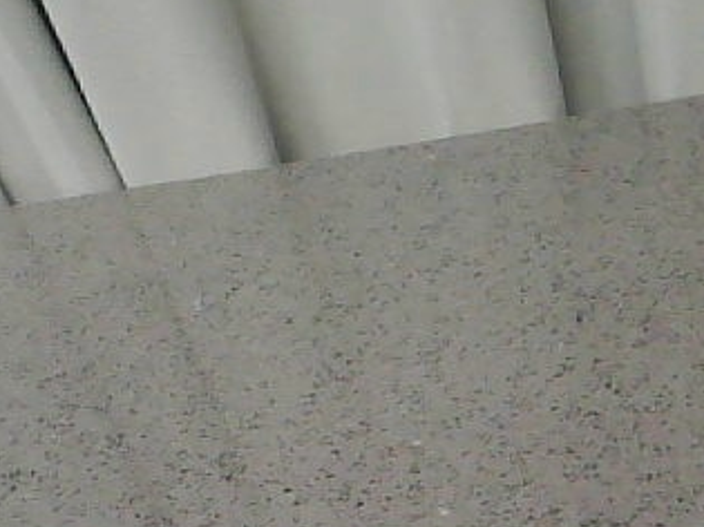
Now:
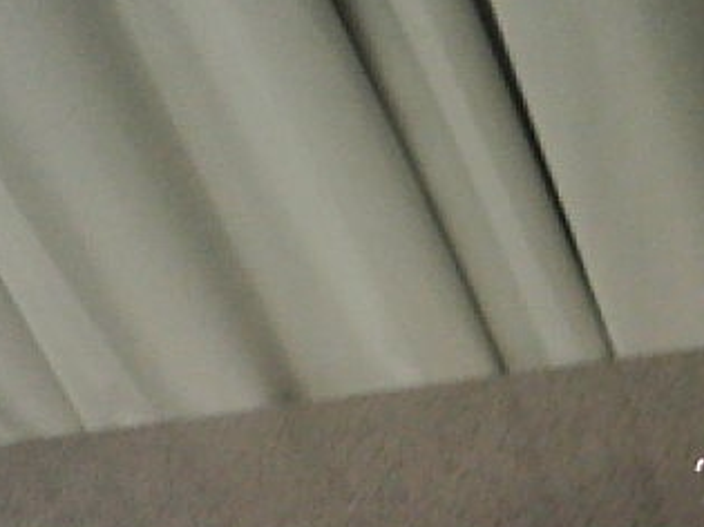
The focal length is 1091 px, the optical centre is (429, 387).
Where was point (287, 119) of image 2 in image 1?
out of view
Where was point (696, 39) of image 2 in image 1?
out of view
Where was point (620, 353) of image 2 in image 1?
[128, 183]
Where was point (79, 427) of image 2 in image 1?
out of view
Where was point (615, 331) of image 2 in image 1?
[121, 159]
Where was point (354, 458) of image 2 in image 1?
out of view
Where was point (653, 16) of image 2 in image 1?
out of view
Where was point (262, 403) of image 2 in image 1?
out of view
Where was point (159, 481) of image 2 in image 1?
out of view
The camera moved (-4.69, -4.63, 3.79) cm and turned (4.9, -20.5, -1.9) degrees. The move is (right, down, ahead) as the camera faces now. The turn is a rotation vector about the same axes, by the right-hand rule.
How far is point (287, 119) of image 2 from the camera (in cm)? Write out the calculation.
Same point in image 1: out of view, so can't triangulate
Depth by eye ≈ 63.9 cm
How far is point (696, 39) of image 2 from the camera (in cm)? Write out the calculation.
Same point in image 1: out of view, so can't triangulate
Depth by eye ≈ 53.7 cm
